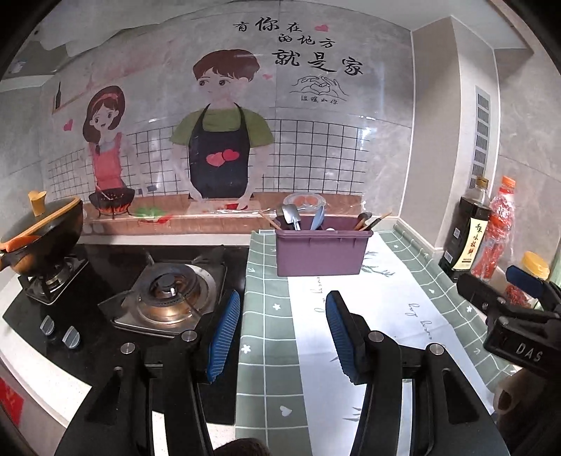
- Tell me the distance between the camera and the purple utensil bin at (323, 253). Answer in inches.
- approx. 16.5 inches
- Given 30 inches, is the green-and-white cloth at (309, 337) nearer the camera than that? True or false?
- true
- From this vantage point, how far off is the point at (133, 227) (inches)?
- approx. 22.3 inches
- What's the camera's distance to the gas hob at (168, 298) (inches)?
- approx. 12.4 inches
- distance camera the point at (288, 228)
Answer in inches.
- approx. 17.5 inches
- distance camera the blue utensil at (317, 219)
Answer in inches.
- approx. 17.5 inches
- Which is further into the scene, the point at (268, 207) or the point at (261, 364)?
- the point at (268, 207)
